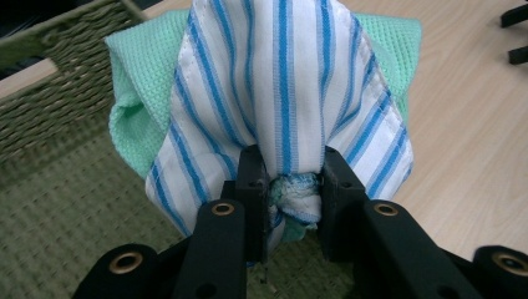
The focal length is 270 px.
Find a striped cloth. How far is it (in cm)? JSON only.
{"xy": [279, 87], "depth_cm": 8.5}
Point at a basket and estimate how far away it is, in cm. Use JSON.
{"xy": [77, 209], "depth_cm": 27.4}
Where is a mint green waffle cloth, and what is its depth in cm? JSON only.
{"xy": [143, 46], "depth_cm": 12.2}
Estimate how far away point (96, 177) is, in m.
0.29
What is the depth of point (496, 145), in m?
0.32
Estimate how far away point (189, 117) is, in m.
0.11
